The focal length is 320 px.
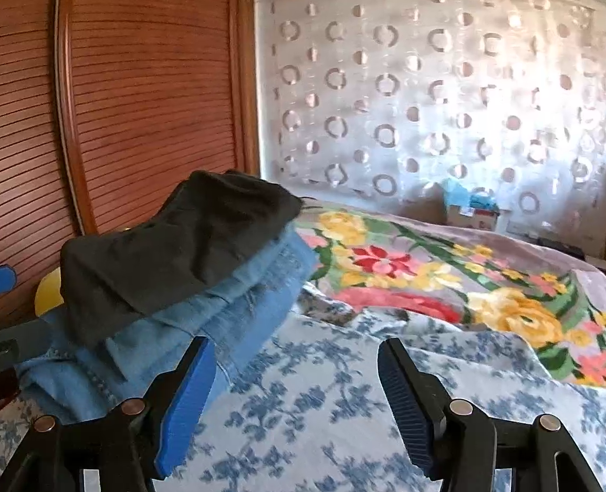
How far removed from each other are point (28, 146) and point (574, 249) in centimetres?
242.7

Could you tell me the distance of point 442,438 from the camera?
0.213 ft

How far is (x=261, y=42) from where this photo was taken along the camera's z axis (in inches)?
73.89

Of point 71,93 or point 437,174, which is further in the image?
point 437,174

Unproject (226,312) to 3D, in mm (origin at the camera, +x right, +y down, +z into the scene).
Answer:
(-77, 66, 314)

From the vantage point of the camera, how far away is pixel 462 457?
5.4 cm

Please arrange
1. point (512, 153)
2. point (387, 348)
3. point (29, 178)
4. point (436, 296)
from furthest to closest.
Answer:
point (512, 153) > point (436, 296) > point (29, 178) > point (387, 348)

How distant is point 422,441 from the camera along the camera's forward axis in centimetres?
6.9

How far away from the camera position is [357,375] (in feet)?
0.95

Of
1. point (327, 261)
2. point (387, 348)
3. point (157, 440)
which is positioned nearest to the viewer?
point (157, 440)

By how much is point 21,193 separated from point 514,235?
219.7cm

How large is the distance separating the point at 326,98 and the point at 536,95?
4.164 feet

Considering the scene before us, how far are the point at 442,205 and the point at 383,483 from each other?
6.036 feet

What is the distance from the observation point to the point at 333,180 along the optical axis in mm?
2090

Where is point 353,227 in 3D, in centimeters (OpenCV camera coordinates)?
(19.2, -7.1, 122.3)

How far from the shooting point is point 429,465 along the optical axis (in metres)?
0.06

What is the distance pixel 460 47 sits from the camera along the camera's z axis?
4.579ft

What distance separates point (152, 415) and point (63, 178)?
0.87m

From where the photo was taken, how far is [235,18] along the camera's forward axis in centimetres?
101.4

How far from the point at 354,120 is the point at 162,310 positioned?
73.35 inches

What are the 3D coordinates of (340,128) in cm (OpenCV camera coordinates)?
(23.2, -73.3, 192.9)

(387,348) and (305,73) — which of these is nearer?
(387,348)
